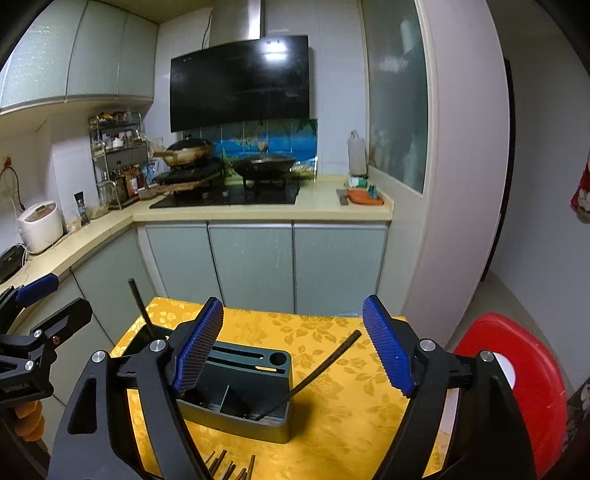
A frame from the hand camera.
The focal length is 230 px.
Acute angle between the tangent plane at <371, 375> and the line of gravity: 90°
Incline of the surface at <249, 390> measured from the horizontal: 89°
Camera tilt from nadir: 63°
